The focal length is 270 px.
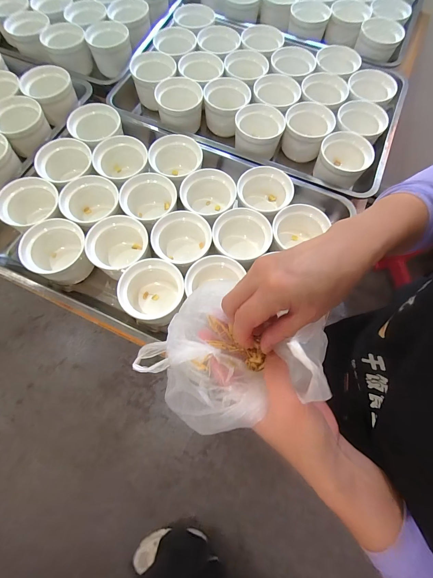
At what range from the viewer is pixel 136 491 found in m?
0.986

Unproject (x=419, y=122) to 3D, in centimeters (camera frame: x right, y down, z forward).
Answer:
(76.4, -62.4, 101.4)

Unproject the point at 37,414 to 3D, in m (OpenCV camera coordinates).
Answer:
(-0.683, 0.480, 1.031)

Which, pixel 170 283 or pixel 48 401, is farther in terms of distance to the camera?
pixel 48 401

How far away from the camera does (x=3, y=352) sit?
1.071 meters

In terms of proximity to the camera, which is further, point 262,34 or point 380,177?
point 262,34

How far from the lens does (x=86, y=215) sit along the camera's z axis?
20.35 inches

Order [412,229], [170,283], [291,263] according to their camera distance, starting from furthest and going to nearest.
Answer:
[170,283], [412,229], [291,263]

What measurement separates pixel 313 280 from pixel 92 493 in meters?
1.158

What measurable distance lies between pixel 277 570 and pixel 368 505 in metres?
1.050

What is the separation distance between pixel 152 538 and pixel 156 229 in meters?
1.036

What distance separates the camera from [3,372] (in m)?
1.060

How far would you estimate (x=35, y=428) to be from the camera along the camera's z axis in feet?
3.323

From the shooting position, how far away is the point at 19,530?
0.896 meters

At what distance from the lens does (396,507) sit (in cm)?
21.3

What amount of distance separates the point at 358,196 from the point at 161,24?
25.22 inches

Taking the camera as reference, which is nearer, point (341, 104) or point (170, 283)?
point (170, 283)

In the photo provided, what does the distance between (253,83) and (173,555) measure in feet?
4.241

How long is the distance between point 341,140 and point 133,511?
126.7 centimetres

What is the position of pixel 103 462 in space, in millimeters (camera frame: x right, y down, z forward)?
(-420, 643, 1003)

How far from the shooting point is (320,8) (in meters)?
0.661

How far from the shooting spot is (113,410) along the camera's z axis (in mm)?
1073

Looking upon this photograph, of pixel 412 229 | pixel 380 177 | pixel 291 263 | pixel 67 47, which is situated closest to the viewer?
pixel 291 263
